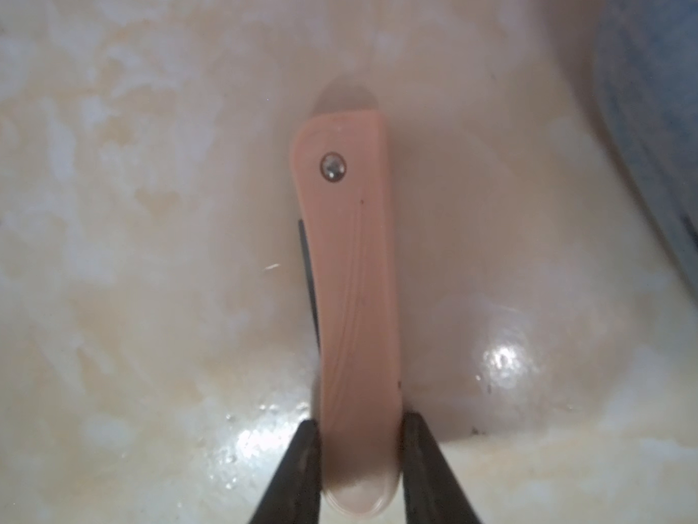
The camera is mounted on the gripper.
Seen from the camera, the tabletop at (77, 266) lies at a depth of 0.100m.
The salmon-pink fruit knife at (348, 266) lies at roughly 0.086m from the camera.
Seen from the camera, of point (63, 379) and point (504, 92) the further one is point (63, 379).
